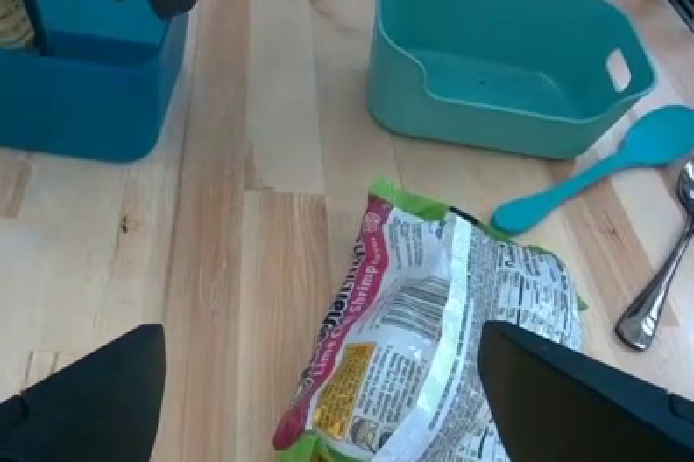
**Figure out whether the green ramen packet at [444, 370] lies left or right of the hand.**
Right

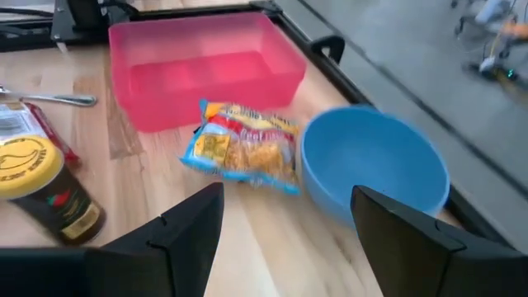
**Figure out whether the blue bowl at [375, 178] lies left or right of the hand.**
Right

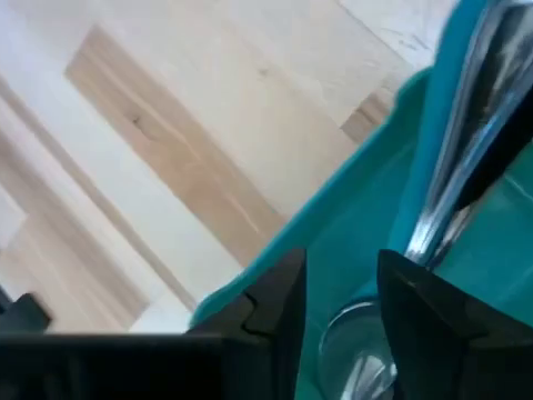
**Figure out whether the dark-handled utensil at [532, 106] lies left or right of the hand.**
Right

